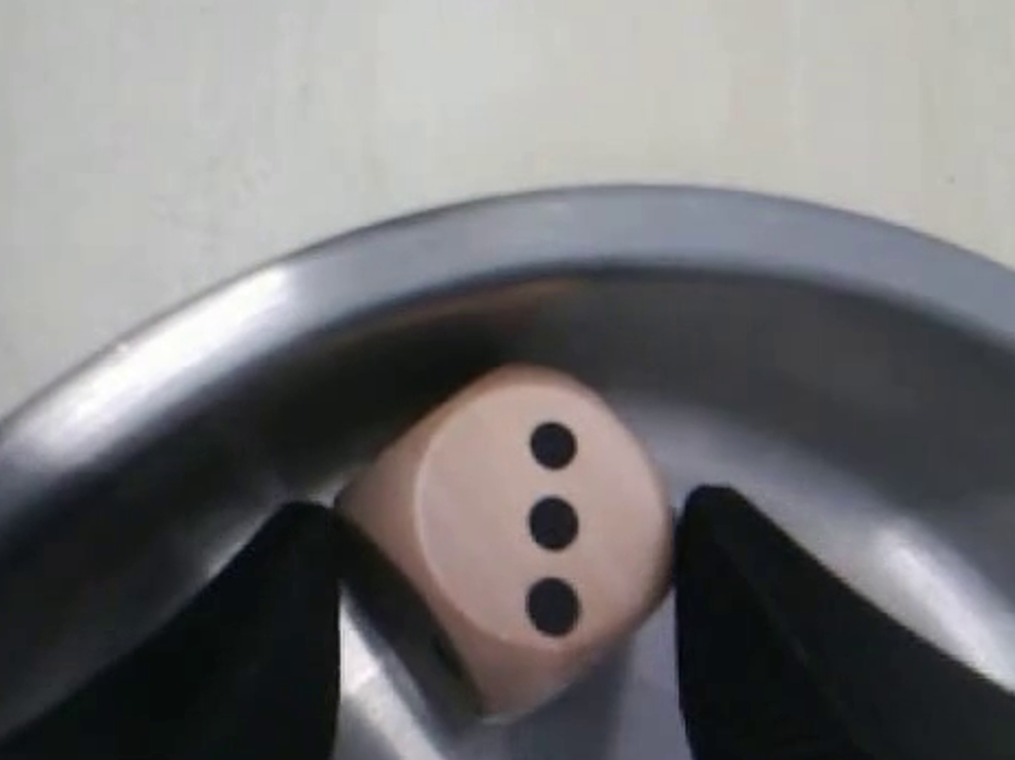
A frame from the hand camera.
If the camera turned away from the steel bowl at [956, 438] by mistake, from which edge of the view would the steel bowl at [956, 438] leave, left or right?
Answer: Right.
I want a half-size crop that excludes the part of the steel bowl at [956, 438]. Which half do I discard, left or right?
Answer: Right.
